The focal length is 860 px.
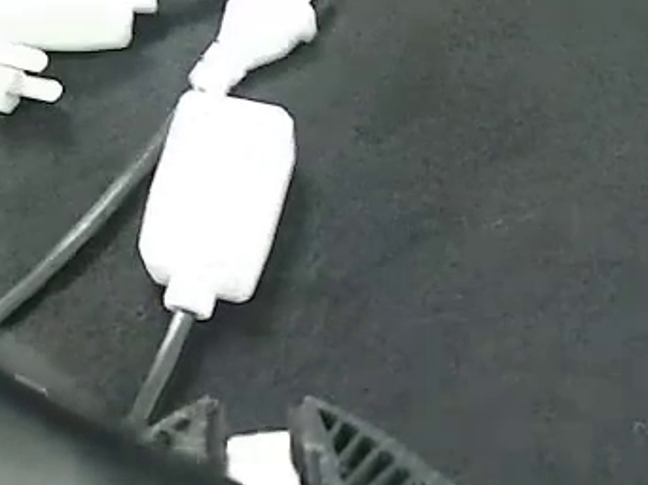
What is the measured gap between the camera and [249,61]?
248 mm

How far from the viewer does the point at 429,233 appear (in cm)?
23.0

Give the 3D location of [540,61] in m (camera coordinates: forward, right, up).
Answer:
(0.254, 0.063, 0.052)

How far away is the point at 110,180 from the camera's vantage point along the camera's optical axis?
0.23m

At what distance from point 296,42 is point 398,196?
0.185ft

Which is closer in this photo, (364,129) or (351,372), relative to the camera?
(351,372)

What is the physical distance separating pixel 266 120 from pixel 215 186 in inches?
0.88

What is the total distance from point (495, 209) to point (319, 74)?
0.209 ft

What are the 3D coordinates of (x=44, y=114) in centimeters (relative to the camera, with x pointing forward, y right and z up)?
(24.1, -7.8, 3.6)

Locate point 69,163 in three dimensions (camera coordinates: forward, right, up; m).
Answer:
(0.234, -0.069, 0.021)

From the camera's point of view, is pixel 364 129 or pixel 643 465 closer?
pixel 643 465

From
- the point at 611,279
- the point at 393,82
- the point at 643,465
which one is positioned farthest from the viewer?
the point at 393,82

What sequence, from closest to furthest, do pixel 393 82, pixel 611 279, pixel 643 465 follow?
pixel 643 465 → pixel 611 279 → pixel 393 82

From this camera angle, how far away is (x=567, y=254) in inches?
9.00

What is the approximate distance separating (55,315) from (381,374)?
84mm

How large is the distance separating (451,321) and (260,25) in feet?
0.33

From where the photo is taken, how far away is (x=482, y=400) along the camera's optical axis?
21.1cm

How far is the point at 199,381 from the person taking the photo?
0.21m

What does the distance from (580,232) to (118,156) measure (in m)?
0.13

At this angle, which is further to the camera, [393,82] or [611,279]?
[393,82]

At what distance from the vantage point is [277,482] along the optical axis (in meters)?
0.12

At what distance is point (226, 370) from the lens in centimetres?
21.2

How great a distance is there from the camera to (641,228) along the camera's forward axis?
23.3 cm
